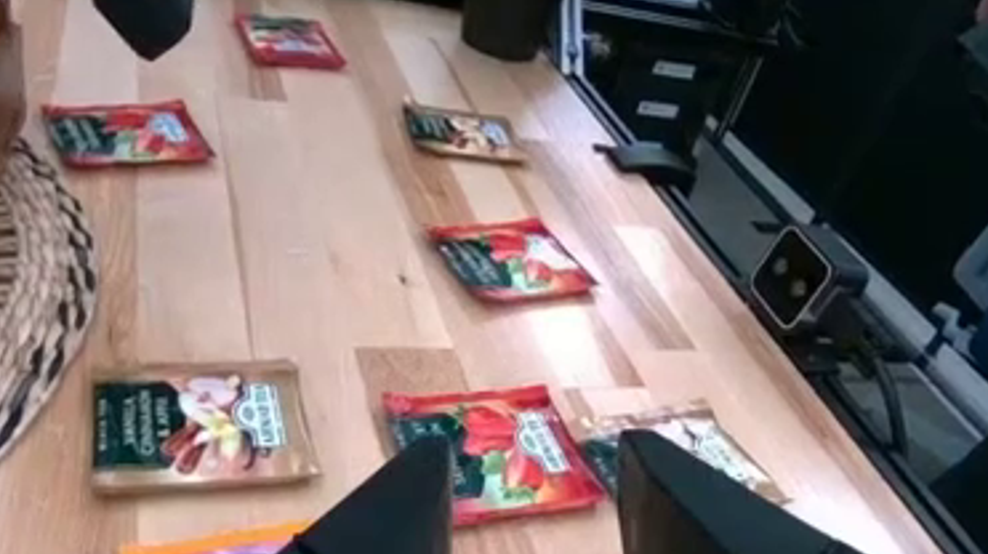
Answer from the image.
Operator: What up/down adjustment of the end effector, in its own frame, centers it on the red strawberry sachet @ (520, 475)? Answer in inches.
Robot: 4in down
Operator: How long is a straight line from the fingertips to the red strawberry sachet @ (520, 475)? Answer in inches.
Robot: 9in
